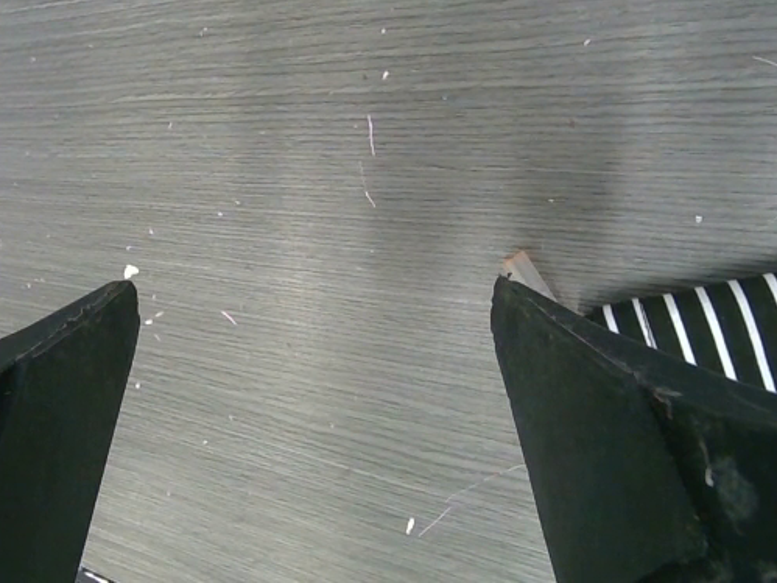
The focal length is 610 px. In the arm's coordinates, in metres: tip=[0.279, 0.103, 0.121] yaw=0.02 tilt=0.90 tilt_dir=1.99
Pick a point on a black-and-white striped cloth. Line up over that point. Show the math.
Black-and-white striped cloth: pixel (752, 329)
Spot straight below the gripper: (433, 243)
Offset right in the picture ≈ 0.106 m
Offset up in the picture ≈ -0.021 m
Picture right, in the arm's axes = (cos(yaw), sin(yaw)) = (cos(0.02), sin(0.02)) = (1.000, 0.020)
Picture up, in the arm's axes = (-sin(yaw), cos(yaw)) = (-0.020, 1.000)
Move = offset right · picture right + offset up · picture up = 0.106 · (1.000, 0.020) + (-0.021) · (-0.020, 1.000) = (0.106, -0.019) m
Goal = tip + move = (0.279, 0.103) + (0.106, -0.019) = (0.385, 0.084) m
Distance to move = √(0.106² + (-0.019)²) = 0.108 m
Lined up already (within 0.02 m)? 0.108 ≥ 0.02, so no
